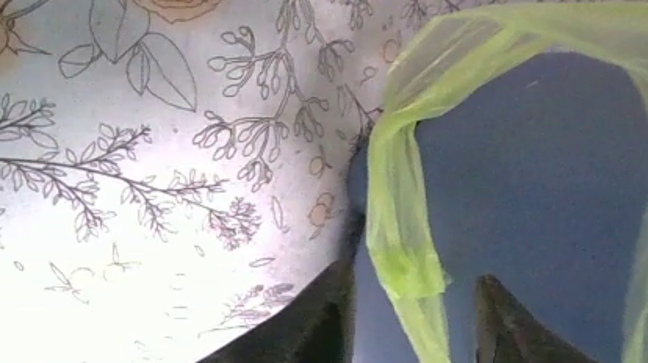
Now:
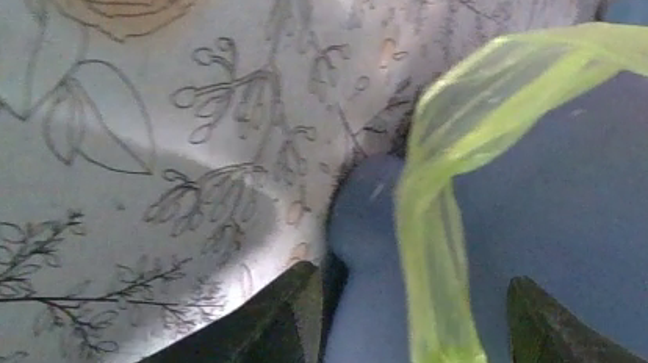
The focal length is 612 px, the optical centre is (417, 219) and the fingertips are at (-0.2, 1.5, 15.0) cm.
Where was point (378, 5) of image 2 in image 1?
[375, 13]
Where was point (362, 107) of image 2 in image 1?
[372, 91]
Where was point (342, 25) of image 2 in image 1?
[342, 26]
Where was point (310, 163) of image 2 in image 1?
[326, 128]
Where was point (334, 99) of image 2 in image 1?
[342, 81]
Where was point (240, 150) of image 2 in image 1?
[262, 107]
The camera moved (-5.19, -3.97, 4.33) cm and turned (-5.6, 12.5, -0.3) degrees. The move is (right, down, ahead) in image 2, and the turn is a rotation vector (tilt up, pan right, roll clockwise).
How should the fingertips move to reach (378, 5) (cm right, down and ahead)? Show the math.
Match in image 1: (375, 13)
Lens distortion: small
Corrected for the turn = (375, 13) rotated by (5.6, -12.5, 0.3) degrees = (233, -67)
Disparity in x = 233 - 378 = -145 px
Pixels from centre = 233 - 417 = -184 px
Depth = (focal length * move right - pixels from centre * move ahead) / disparity = (612 * (-5.19) - (-184) * 4.33) / (-145) = (-3176.28 - (-796.72)) / (-145) = -2379.56 / (-145) = 16.4 cm
Right of the camera = (x - centre x) * depth / focal length = (378 - 417) * 16.4 / 612 = -1.0 cm
Down from the camera = (y - centre y) * depth / focal length = (5 - 219) * 16.4 / 612 = -5.7 cm
From the fingertips = (right, down, depth) - fingertips = (-1.0, -5.7, 16.4) - (-0.2, 1.5, 15.0) = (-0.8, -7.2, 1.4) cm
Would closing now pinch that exact spot? no
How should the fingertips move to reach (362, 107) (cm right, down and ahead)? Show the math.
Match in image 1: (372, 91)
Lens distortion: small
Corrected for the turn = (372, 91) rotated by (5.6, -12.5, 0.3) degrees = (231, 19)
Disparity in x = 231 - 362 = -131 px
Pixels from centre = 231 - 417 = -186 px
Depth = (focal length * move right - pixels from centre * move ahead) / disparity = (612 * (-5.19) - (-186) * 4.33) / (-131) = (-3176.28 - (-805.38)) / (-131) = -2370.9 / (-131) = 18.1 cm
Right of the camera = (x - centre x) * depth / focal length = (362 - 417) * 18.1 / 612 = -1.6 cm
Down from the camera = (y - centre y) * depth / focal length = (107 - 219) * 18.1 / 612 = -3.3 cm
From the fingertips = (right, down, depth) - fingertips = (-1.6, -3.3, 18.1) - (-0.2, 1.5, 15.0) = (-1.4, -4.8, 3.1) cm
Would closing now pinch that exact spot? no
